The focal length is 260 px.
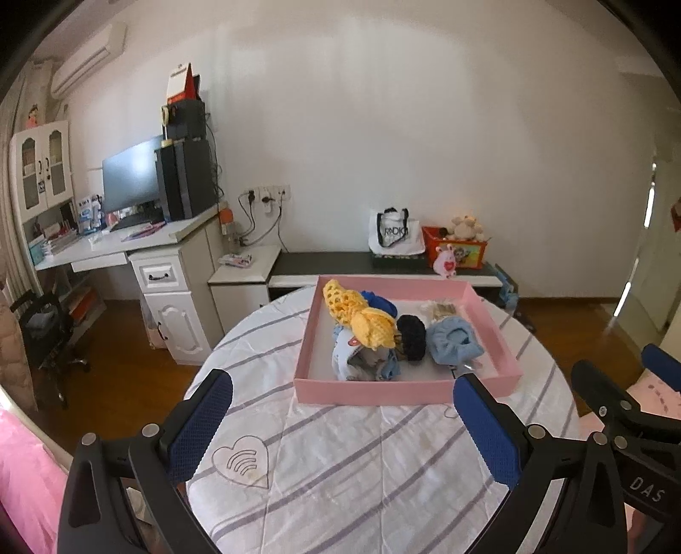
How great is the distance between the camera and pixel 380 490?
277 mm

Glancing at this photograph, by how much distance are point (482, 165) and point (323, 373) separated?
1.588 m

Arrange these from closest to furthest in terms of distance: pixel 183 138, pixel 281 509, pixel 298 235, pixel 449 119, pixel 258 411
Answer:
pixel 281 509
pixel 258 411
pixel 183 138
pixel 449 119
pixel 298 235

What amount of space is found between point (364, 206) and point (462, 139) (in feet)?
2.424

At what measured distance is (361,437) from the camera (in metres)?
0.344

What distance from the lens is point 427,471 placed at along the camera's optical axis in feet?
0.970

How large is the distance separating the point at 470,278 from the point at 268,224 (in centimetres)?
126.1

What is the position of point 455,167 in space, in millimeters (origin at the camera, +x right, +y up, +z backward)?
(643, 801, -1384)

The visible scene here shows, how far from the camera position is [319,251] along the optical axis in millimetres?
1696

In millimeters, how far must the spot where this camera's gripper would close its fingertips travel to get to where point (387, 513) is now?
254

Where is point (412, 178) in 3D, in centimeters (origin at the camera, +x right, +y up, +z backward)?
(37.6, 71.6, -143.7)

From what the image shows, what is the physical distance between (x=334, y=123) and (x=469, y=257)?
1098 millimetres

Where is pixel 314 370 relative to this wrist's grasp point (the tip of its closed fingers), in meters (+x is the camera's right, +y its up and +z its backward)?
(-0.055, -0.079, -0.308)

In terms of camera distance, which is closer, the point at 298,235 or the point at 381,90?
the point at 381,90

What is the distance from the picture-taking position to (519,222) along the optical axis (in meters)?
1.548

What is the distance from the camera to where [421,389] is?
0.359 m

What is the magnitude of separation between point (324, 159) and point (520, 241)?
56.78 inches

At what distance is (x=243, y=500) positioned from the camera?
254 millimetres

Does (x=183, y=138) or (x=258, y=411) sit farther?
(x=183, y=138)

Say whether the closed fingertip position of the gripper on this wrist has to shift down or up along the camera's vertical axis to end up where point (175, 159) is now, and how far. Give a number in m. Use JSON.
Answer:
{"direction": "up", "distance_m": 0.753}

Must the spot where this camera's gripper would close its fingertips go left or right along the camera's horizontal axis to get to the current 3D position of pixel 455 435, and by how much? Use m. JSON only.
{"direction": "right", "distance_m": 0.157}

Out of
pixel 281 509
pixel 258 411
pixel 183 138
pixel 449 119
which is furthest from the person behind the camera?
pixel 449 119

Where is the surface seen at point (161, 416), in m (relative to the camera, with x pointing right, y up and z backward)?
(-1.049, -0.646, -1.161)

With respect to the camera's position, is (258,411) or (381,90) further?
(381,90)

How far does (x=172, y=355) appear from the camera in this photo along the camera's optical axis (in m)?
1.441

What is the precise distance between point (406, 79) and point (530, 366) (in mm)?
1513

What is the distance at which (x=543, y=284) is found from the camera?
5.954 ft
